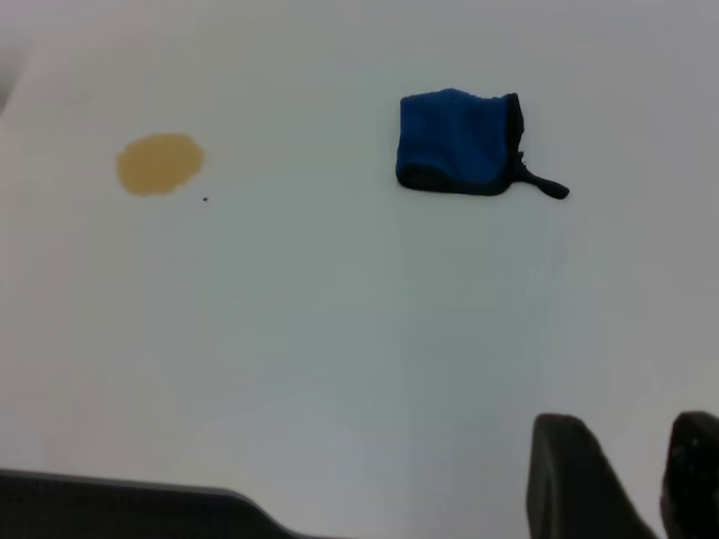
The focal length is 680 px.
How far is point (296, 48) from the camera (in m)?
0.696
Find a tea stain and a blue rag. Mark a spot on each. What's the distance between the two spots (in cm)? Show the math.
Tea stain: at (161, 164), depth: about 61.9 cm
Blue rag: at (458, 140), depth: about 61.3 cm
Difference across the image: about 26.9 cm
Depth difference = 61.9 - 61.3 = 0.6 cm
Straight-line distance = sqrt(difference across the image^2 + depth difference^2) = sqrt(26.9^2 + 0.6^2) = 26.9 cm
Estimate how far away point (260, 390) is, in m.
0.509
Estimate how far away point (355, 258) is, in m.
0.567
